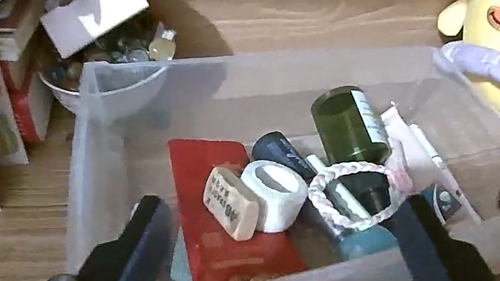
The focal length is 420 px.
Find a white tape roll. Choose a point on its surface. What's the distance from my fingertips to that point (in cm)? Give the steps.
Where the fingertips would meet: at (284, 206), depth ≈ 13.1 cm
White tape roll: at (279, 189), depth ≈ 23.5 cm
Ahead = object depth - fingertip depth = 23.5 - 13.1 = 10.4 cm
Right of the fingertips ≈ -0.3 cm
Down from the fingertips ≈ 1.8 cm
Distance = √(ahead² + right² + down²) = √(10.4² + (-0.3)² + 1.8²) = 10.6 cm
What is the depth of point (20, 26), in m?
0.228
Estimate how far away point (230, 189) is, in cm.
21.1
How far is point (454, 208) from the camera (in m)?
0.263
